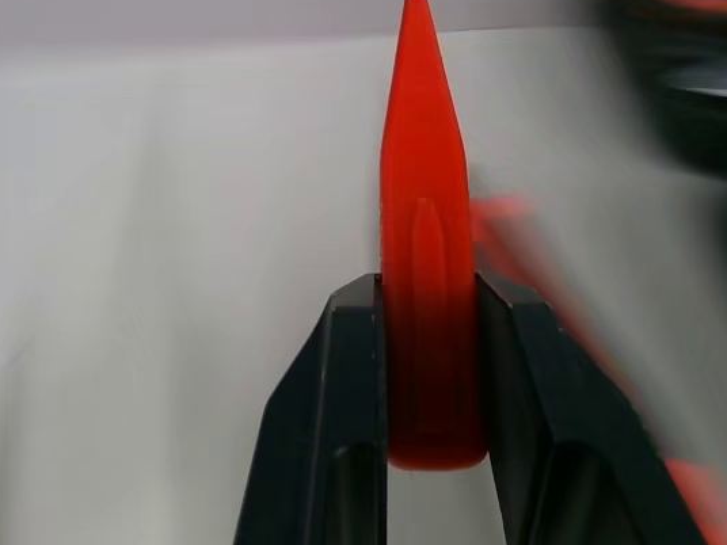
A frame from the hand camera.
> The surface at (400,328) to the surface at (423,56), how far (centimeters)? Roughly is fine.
6 centimeters.
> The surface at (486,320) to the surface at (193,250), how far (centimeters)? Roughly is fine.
11 centimeters.
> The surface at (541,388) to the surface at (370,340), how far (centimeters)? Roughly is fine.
2 centimeters.
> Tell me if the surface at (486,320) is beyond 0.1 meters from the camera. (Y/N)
N.
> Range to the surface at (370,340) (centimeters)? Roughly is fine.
7 centimeters.
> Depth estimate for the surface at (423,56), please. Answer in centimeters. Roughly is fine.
10 centimeters.
